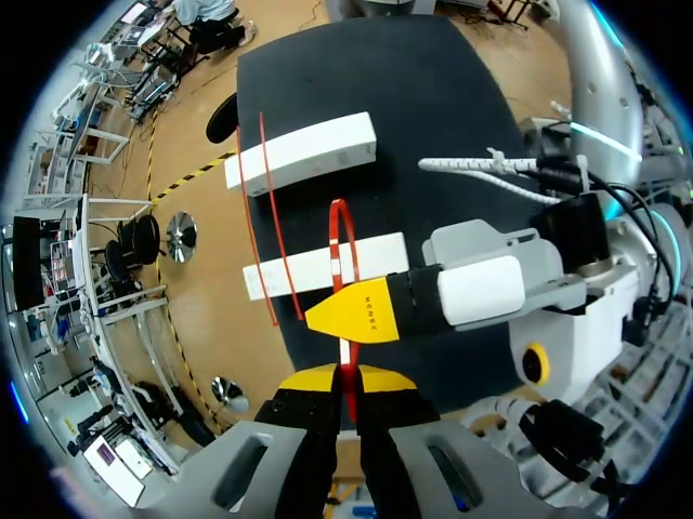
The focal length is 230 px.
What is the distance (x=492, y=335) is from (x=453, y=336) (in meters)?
0.106

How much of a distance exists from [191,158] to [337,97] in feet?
4.954

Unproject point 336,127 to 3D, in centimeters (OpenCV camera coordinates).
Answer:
(-2.6, -23.5, 33.2)

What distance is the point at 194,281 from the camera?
1381mm

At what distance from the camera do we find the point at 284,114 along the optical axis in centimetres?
44.0

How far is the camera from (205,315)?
140.4 cm

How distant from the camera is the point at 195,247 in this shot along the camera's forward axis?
1344 millimetres

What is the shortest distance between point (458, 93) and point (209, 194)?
1.518 metres

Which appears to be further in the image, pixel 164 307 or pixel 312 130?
pixel 164 307

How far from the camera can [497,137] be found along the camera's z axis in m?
0.401

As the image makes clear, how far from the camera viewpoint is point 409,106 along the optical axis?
1.360 feet

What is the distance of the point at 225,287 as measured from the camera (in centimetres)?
135.2

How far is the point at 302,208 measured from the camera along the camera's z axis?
1.528 ft

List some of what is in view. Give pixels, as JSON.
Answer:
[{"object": "red tape", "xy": [335, 229]}, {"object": "white block", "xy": [326, 265]}]

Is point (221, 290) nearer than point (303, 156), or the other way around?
point (303, 156)

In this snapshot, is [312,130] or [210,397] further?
[210,397]

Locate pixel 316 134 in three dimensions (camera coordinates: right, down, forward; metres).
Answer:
(-0.059, -0.223, 0.336)

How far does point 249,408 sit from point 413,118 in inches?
81.40
